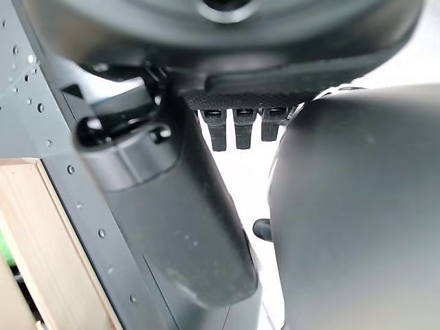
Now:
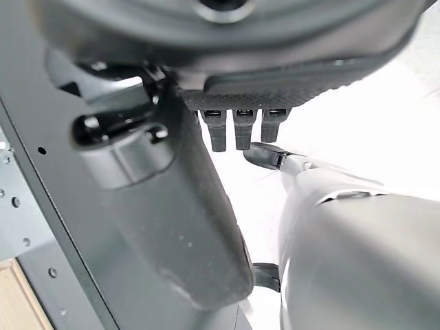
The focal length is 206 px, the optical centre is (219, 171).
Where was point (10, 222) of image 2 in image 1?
[36, 122]
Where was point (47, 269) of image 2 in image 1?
[66, 165]
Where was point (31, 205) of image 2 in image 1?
[54, 114]
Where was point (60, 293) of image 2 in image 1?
[78, 187]
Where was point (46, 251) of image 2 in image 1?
[66, 152]
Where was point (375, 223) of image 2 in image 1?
hidden
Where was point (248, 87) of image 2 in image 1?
on the gripper
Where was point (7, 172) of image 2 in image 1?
[35, 83]
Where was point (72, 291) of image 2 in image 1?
[88, 189]
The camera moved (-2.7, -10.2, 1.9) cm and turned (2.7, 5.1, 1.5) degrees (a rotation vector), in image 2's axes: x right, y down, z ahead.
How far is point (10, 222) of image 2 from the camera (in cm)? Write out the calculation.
Match in image 1: (36, 122)
Lens distortion: small
Without the rotation = (36, 122) rotated by (-2.7, -5.1, -1.5) degrees = (1, 134)
Shift in y = 134 − 222 = -88 px
Pixels from centre = 134 − 171 = -37 px
Depth = (focal length × move down − pixels from centre × move ahead) / shift = (206 × (-10.2) − (-37) × 1.9) / (-88) = (-2101.2 − (-70.3)) / (-88) = -2030.9 / (-88) = 23.1 cm
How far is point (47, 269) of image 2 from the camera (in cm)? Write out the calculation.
Match in image 1: (66, 165)
Lens distortion: small
Without the rotation = (66, 165) rotated by (-2.7, -5.1, -1.5) degrees = (35, 179)
Shift in y = 179 − 269 = -90 px
Pixels from centre = 179 − 171 = 8 px
Depth = (focal length × move down − pixels from centre × move ahead) / shift = (206 × (-10.2) − 8 × 1.9) / (-90) = (-2101.2 − 15.2) / (-90) = -2116.4 / (-90) = 23.5 cm
